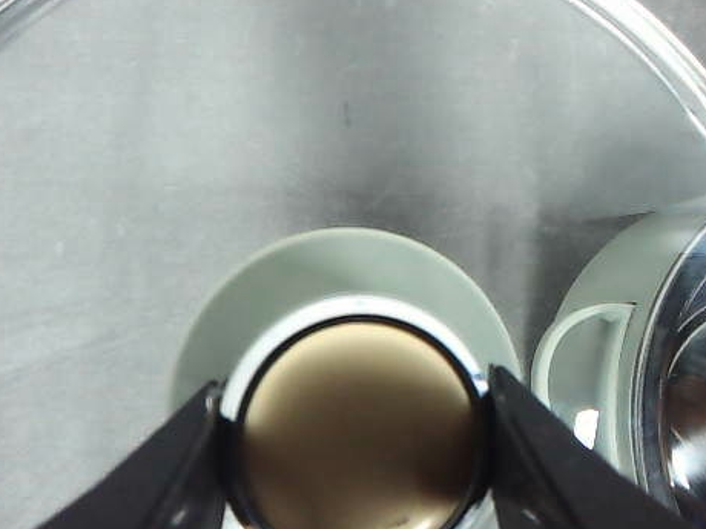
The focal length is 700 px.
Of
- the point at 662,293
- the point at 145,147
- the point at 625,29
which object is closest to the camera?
the point at 625,29

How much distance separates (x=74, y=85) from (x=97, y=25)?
4.3cm

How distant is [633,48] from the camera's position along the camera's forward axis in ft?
0.537

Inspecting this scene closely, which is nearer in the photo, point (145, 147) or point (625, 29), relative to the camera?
point (625, 29)

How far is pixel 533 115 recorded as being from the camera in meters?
0.449

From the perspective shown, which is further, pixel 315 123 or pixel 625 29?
pixel 315 123

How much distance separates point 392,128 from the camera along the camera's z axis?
1.460ft

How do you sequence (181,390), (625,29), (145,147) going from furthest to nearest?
(145,147) > (625,29) > (181,390)

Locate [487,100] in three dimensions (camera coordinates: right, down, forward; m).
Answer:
(0.088, -0.108, 0.450)

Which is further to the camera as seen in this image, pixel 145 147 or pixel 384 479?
pixel 145 147

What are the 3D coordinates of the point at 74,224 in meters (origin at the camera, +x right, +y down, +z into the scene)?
(-0.169, -0.025, 0.428)

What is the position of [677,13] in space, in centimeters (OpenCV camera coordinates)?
(21.8, -16.9, 45.8)

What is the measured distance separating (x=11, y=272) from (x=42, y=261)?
0.060 feet

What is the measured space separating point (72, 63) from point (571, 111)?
323mm

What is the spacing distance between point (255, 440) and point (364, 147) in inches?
14.27

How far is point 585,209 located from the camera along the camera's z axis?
44.1 centimetres

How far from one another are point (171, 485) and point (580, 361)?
263 millimetres

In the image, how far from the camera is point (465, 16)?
1.501ft

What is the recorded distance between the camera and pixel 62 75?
442 millimetres

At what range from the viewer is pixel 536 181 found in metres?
0.442

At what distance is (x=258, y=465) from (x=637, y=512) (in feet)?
0.152

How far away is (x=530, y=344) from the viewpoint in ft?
1.402

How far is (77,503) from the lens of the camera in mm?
73
